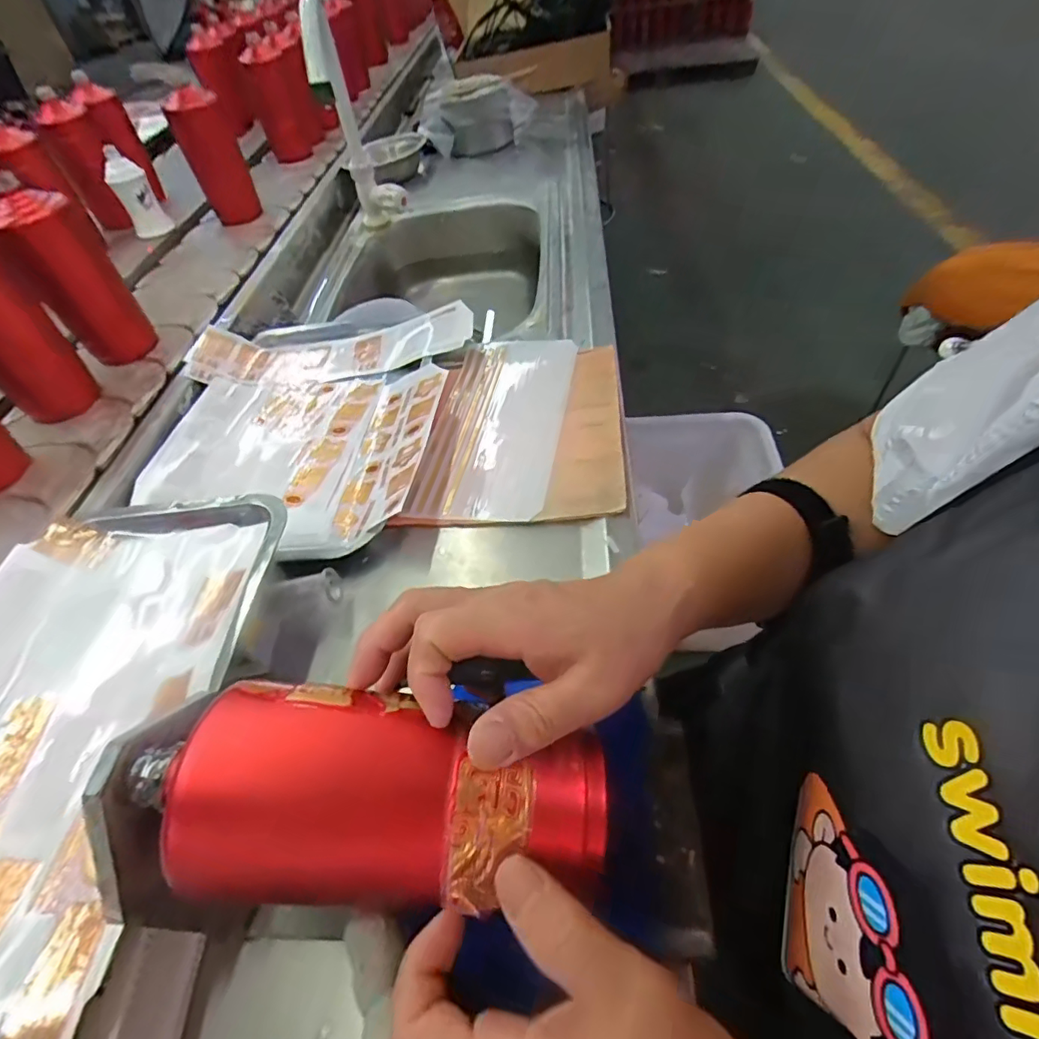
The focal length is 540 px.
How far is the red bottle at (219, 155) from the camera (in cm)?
86.9
